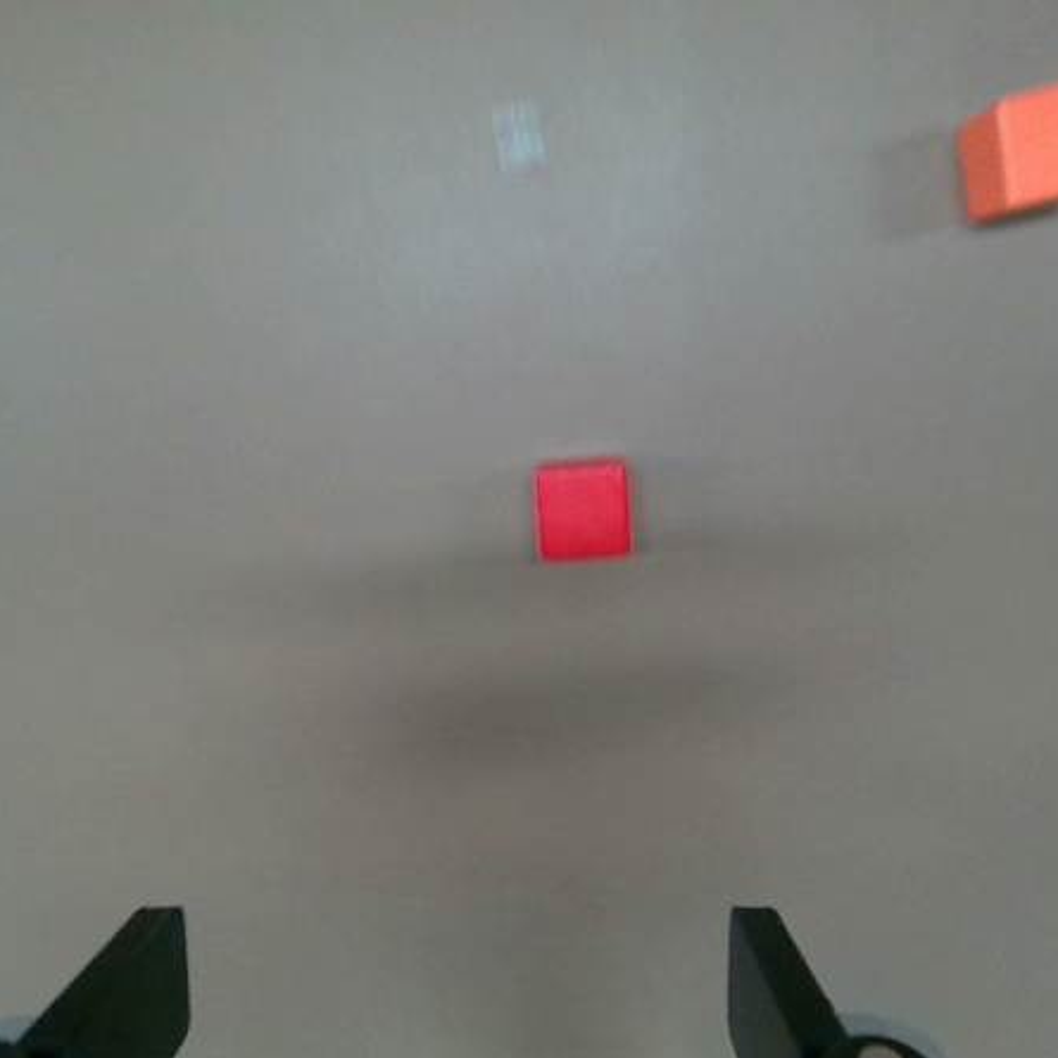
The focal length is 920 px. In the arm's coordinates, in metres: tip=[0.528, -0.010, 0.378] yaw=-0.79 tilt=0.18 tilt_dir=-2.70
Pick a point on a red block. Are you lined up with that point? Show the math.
Red block: pixel (583, 509)
Spot straight below the gripper: (536, 533)
Offset right in the picture ≈ 0.025 m
Offset up in the picture ≈ 0.012 m
Picture right, in the arm's axes = (cos(yaw), sin(yaw)) = (cos(-0.79), sin(-0.79)) = (0.704, -0.710)
Picture up, in the arm's axes = (-sin(yaw), cos(yaw)) = (0.710, 0.704)
Move = offset right * picture right + offset up * picture up = 0.025 * (0.704, -0.710) + 0.012 * (0.710, 0.704) = (0.026, -0.009) m
Target = tip + move = (0.528, -0.010) + (0.026, -0.009) = (0.554, -0.019) m
Distance to move = sqrt(0.026^2 + (-0.009)^2) = 0.028 m
Lined up (within 0.02 m)? 0.028 >= 0.02, so no
